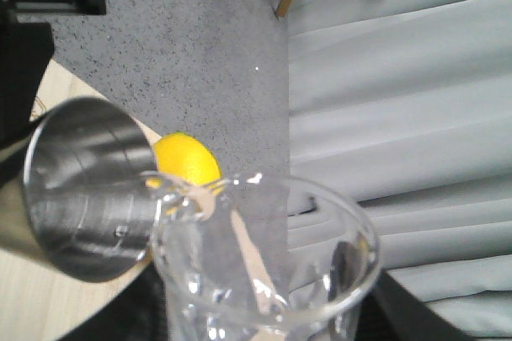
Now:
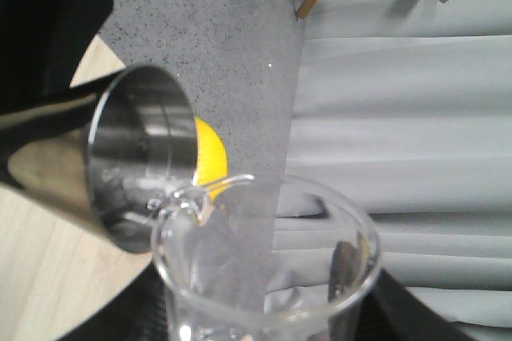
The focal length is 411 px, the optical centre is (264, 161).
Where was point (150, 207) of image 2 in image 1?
[118, 234]
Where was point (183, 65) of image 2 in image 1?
[165, 84]
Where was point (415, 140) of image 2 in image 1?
[415, 116]
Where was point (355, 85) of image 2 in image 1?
[346, 72]
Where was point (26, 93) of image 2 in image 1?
moved
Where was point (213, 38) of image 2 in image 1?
[192, 52]
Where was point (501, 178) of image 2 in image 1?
[507, 138]
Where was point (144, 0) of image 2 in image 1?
[114, 29]
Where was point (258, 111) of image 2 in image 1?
[252, 116]
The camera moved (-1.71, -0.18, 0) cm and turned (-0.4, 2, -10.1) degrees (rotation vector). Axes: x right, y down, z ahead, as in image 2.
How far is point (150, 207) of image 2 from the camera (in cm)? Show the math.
Same point in image 1: (118, 234)
Lens distortion: small
With the camera's turn undone = (118, 234) rotated by (0.4, -2, 10.1) degrees = (91, 204)
Disparity in x = 91 − 150 = -59 px
Pixels from centre = 91 − 264 = -173 px
Depth = (focal length × move right − pixels from centre × move ahead) ÷ disparity = (411 × (-1.71) − (-173) × 0) ÷ (-59) = (-702.81 − 0) ÷ (-59) = -702.81 ÷ (-59) = 11.9 cm
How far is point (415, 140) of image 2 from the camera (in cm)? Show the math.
Same point in image 1: (415, 116)
Lens distortion: small
With the camera's turn undone = (415, 116) rotated by (0.4, -2, 10.1) degrees = (405, 139)
Disparity in x = 405 − 415 = -10 px
Pixels from centre = 405 − 264 = 141 px
Depth = (focal length × move right − pixels from centre × move ahead) ÷ disparity = (411 × (-1.71) − 141 × 0) ÷ (-10) = (-702.81 − 0) ÷ (-10) = -702.81 ÷ (-10) = 70.3 cm
